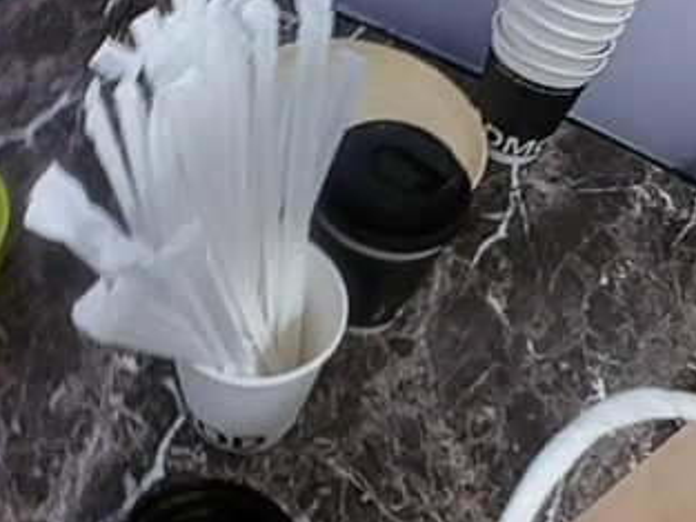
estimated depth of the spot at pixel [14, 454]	15 in
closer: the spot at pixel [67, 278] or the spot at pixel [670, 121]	the spot at pixel [67, 278]
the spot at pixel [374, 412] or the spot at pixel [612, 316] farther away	the spot at pixel [612, 316]
